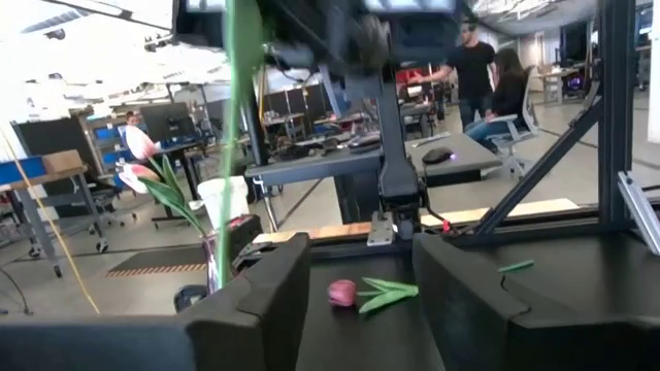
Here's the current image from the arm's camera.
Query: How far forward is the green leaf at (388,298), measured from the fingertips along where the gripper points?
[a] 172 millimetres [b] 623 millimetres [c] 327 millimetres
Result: [c]
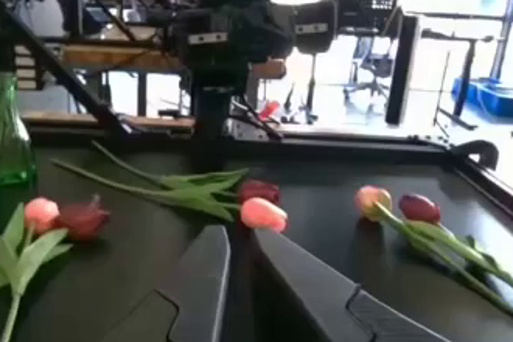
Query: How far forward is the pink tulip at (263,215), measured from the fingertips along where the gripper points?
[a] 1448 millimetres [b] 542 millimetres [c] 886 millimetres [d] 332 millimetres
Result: [d]
